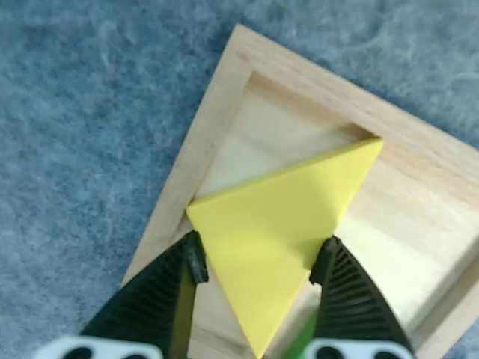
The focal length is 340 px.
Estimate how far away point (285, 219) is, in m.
0.110
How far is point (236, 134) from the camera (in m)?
0.111
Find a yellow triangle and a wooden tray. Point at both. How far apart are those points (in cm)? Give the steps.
Yellow triangle: pixel (281, 224), depth ≈ 11.0 cm
Wooden tray: pixel (217, 105), depth ≈ 10.3 cm
Offset across the image ≈ 4.3 cm
Depth offset = 11.0 - 10.3 = 0.7 cm
Total distance = √(offset across the image² + depth offset²) = √(4.3² + 0.7²) = 4.4 cm
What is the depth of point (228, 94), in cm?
10.2
